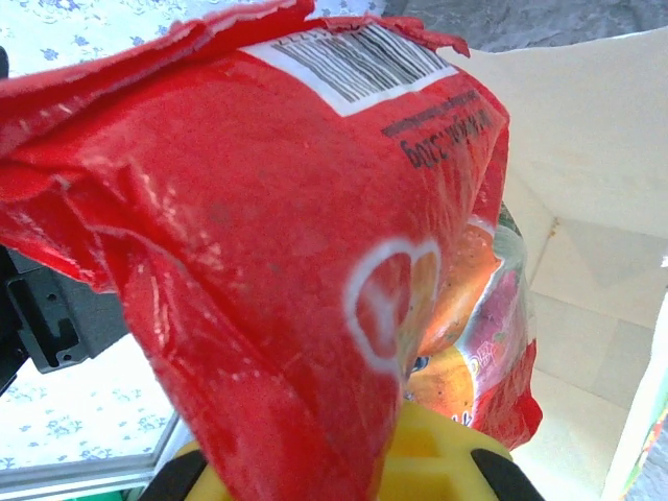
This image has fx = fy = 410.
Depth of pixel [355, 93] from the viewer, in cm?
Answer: About 7.3 cm.
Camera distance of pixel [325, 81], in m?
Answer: About 0.072 m.
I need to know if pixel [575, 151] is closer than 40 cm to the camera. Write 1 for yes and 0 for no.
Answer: 1
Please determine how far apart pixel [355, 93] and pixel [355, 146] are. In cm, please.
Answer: About 1.3 cm.
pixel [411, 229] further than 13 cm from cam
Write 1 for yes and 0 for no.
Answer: 0
